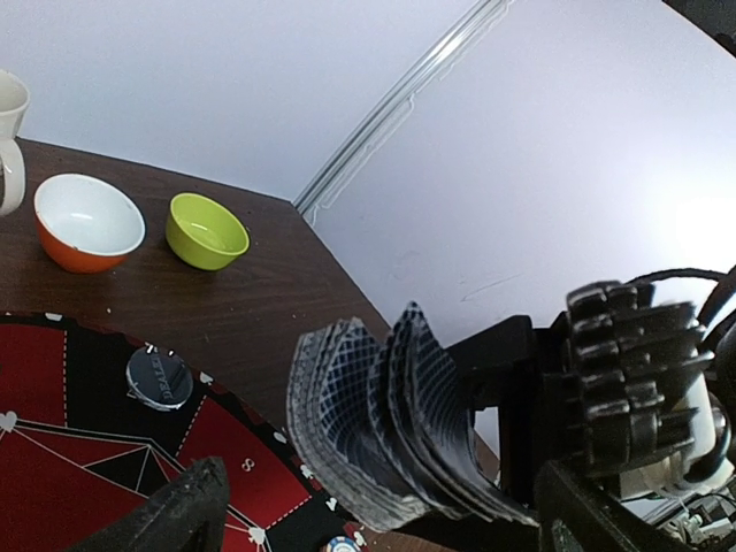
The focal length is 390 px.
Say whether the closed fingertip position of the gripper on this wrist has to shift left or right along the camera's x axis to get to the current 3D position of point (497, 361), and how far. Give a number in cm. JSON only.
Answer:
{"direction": "right", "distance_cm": 4.2}

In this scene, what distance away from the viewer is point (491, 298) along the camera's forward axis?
70.9 centimetres

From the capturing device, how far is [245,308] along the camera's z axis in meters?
0.462

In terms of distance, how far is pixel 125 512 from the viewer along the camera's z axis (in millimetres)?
190

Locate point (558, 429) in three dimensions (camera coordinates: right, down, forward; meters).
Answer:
(0.061, 0.049, 0.117)

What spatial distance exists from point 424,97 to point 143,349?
73.8 cm

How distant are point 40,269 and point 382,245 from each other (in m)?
0.643

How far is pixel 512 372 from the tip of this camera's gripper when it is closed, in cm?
6.6

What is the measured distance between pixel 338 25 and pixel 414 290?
1.717 ft

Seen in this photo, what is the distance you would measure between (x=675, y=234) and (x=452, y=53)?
0.587 metres

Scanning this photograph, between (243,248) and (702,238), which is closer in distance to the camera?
(243,248)

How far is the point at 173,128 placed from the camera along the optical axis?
1.661ft

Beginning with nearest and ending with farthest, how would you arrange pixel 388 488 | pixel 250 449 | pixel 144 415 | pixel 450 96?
1. pixel 388 488
2. pixel 144 415
3. pixel 250 449
4. pixel 450 96

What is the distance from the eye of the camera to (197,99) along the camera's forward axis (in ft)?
1.638

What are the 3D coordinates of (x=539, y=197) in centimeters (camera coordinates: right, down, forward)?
(29.8, -16.8, 66.6)

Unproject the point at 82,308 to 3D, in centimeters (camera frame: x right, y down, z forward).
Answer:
(-26.5, 1.9, 27.5)

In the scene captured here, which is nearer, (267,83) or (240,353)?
(240,353)

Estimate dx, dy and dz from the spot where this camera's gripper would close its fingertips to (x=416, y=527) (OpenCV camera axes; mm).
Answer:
(12, 29, 20)

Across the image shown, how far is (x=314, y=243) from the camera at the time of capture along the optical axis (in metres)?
0.776

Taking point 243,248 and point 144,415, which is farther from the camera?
point 243,248

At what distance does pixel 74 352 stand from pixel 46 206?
144 millimetres

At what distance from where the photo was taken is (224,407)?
32.7 centimetres

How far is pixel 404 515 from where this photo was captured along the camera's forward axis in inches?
2.89

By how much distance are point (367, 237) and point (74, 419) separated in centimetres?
68.5

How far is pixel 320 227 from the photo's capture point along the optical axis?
35.12 inches

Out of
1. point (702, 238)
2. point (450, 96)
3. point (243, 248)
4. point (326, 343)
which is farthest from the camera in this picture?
point (450, 96)

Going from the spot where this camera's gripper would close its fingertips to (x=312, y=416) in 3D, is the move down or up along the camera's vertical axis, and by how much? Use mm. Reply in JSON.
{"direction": "up", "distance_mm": 21}
